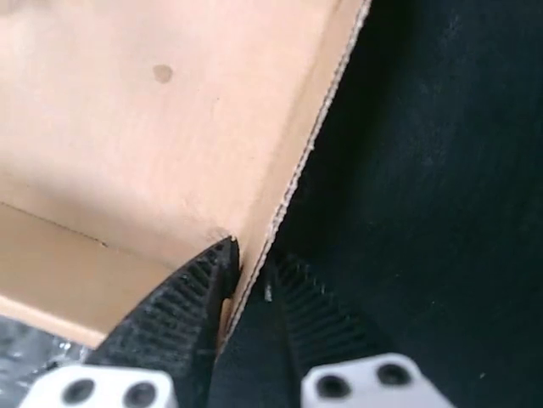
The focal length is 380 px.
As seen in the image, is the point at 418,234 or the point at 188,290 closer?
the point at 188,290

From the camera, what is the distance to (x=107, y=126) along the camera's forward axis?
5.62 inches

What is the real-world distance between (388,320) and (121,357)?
0.354 ft

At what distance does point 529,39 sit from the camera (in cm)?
14.0

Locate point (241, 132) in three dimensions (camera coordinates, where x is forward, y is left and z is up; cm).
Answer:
(14.3, 0.9, 2.4)

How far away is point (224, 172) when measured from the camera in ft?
0.477

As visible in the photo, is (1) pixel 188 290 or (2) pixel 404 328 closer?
(1) pixel 188 290

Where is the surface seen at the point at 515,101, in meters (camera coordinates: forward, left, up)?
(0.143, -0.092, 0.036)

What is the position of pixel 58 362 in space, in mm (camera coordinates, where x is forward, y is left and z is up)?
(152, 82, -65)

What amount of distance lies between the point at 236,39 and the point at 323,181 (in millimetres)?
61

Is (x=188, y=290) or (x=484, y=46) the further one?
(x=484, y=46)

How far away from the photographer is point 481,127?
144 millimetres

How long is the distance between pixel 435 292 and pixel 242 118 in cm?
10.2

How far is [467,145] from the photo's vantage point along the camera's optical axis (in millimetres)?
145

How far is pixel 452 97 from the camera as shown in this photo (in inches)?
5.64

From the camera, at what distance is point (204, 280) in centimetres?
11.3

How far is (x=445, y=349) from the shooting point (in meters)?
0.157

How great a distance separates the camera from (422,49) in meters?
0.141

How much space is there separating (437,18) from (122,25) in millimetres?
113

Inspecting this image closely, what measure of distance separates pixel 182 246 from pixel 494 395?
14.2 centimetres

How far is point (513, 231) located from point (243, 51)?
124mm
